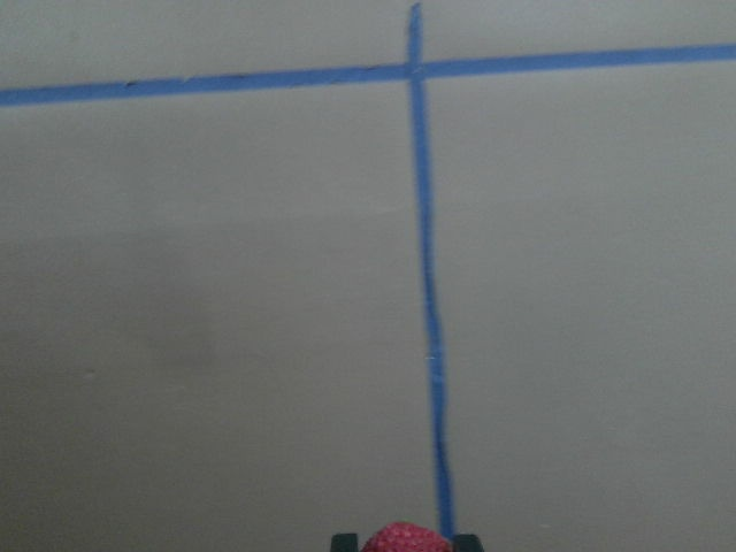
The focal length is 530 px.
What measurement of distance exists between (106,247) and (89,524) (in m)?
0.154

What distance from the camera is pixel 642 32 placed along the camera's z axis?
0.321m

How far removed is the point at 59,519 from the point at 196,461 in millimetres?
81

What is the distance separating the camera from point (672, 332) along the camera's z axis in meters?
0.317

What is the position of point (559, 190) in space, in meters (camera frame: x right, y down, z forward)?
(0.113, -0.052, 0.316)

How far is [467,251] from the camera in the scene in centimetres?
31.2

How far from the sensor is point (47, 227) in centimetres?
30.1

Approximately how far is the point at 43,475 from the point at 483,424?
0.816 ft

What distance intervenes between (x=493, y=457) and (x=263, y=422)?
13.3 centimetres

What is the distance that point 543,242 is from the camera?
1.032 feet

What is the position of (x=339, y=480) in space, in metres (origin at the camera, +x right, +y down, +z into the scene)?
(-0.016, 0.114, 0.303)

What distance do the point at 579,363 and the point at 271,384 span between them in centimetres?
17.8

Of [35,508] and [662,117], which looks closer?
[35,508]

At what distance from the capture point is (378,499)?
30.4 cm

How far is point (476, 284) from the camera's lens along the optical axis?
0.312 meters

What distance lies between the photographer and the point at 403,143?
1.026 feet

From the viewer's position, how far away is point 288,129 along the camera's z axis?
0.310 meters

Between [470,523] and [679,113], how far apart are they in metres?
0.272

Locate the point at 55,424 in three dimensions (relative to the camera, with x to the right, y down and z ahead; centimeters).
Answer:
(-17.4, 8.1, 29.7)

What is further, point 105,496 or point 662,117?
point 662,117
